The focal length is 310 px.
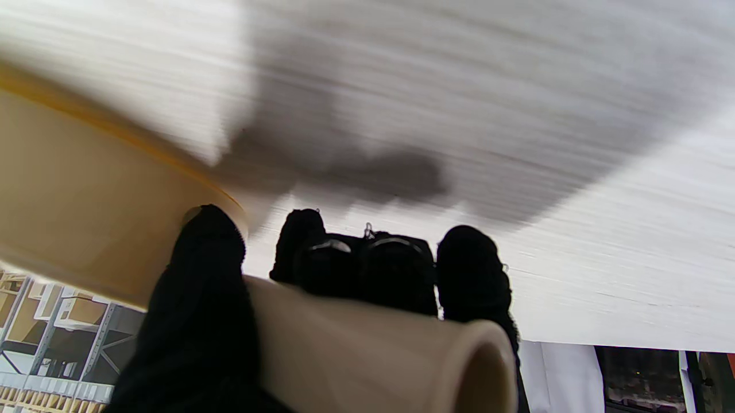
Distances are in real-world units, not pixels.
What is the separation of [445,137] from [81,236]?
0.363ft

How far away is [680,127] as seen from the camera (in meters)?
0.061

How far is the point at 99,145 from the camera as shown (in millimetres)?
98

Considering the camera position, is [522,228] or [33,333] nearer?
[522,228]

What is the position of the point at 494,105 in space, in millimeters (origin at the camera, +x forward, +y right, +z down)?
(66, 29, -23)

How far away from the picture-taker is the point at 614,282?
162 millimetres

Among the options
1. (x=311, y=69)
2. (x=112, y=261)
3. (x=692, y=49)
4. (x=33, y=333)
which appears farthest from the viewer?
(x=33, y=333)

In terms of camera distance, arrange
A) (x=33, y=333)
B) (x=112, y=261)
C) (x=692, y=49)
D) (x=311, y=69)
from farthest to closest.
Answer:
(x=33, y=333)
(x=112, y=261)
(x=311, y=69)
(x=692, y=49)

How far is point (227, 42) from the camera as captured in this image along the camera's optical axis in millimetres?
64

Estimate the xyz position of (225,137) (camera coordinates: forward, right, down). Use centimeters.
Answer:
(10.2, -4.2, -2.5)

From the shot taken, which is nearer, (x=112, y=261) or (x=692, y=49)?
(x=692, y=49)

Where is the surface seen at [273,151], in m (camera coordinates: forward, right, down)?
(0.104, -0.027, -0.021)

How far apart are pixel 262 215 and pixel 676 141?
0.159 m

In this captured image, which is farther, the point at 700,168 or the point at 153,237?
the point at 153,237

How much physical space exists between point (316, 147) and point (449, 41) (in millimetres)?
52

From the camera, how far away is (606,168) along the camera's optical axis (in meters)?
0.077

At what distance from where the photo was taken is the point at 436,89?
0.212 ft

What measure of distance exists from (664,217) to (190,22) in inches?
5.30

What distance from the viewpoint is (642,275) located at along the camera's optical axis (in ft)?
0.474

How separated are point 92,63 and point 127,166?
0.097 feet

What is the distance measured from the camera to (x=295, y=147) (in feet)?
0.325

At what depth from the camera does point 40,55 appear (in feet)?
0.262

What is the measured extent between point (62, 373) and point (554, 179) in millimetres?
993
